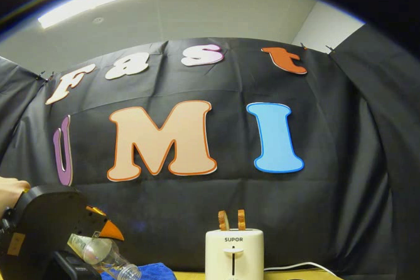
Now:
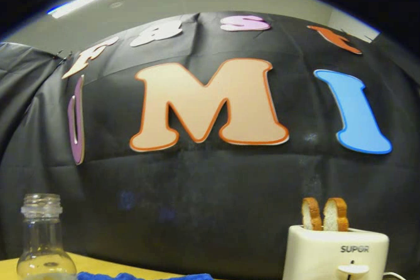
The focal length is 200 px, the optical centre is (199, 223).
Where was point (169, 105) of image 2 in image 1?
[134, 145]
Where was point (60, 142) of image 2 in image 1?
[47, 166]
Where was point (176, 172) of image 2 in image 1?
[139, 195]
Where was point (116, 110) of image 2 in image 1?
[95, 144]
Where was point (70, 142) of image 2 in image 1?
[57, 168]
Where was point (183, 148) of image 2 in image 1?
[144, 178]
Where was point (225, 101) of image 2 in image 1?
[173, 141]
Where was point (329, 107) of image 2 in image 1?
[251, 138]
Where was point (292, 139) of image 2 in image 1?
[219, 168]
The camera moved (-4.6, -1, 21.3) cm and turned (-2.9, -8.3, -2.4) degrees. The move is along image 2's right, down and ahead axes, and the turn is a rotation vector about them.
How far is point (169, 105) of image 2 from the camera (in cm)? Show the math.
In image 1: (134, 145)
Lens distortion: too large to triangulate
Estimated depth ≈ 43.2 cm
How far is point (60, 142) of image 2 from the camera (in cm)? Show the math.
In image 1: (47, 166)
Lens distortion: too large to triangulate
Estimated depth ≈ 58.8 cm
